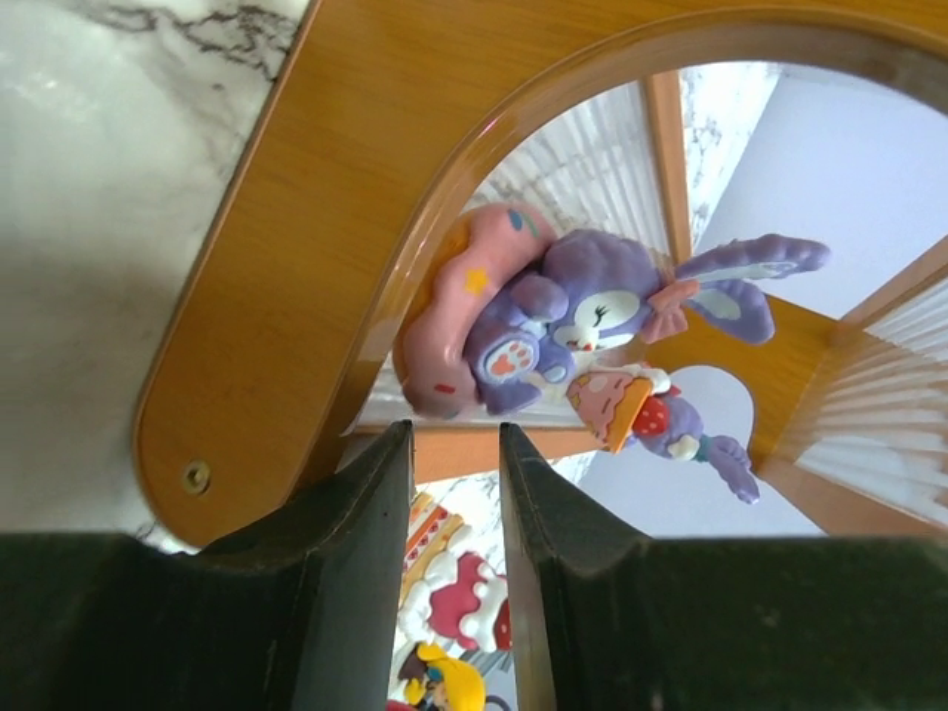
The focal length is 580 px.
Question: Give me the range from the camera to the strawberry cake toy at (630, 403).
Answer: 11.2 inches

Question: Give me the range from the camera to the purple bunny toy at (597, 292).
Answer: 5.4 inches

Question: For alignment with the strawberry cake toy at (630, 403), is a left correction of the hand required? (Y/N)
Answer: N

